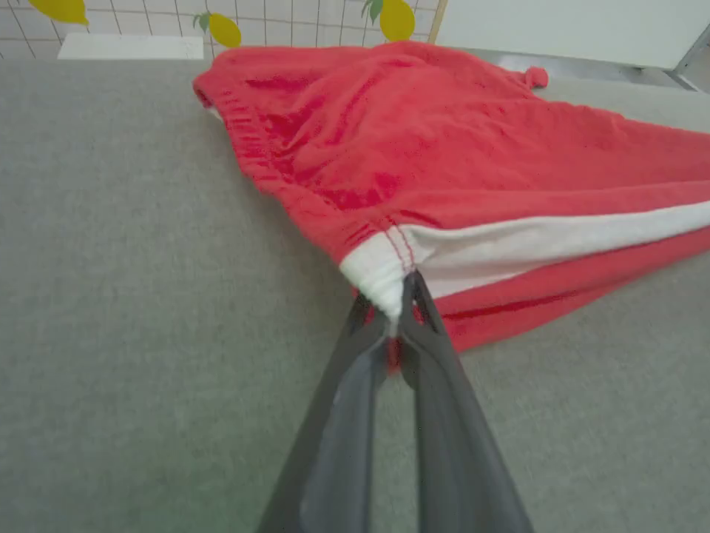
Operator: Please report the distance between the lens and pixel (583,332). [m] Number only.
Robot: 0.159
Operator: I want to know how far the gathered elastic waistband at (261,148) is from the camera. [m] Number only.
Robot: 0.171
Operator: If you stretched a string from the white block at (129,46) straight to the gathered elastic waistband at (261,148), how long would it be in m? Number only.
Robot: 0.637
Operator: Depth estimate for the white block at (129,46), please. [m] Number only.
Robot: 0.608
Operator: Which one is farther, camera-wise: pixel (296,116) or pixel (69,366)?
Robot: pixel (296,116)
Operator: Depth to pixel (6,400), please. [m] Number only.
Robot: 0.114
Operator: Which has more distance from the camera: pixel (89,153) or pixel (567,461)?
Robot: pixel (89,153)
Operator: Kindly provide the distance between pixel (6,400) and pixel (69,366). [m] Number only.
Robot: 0.018
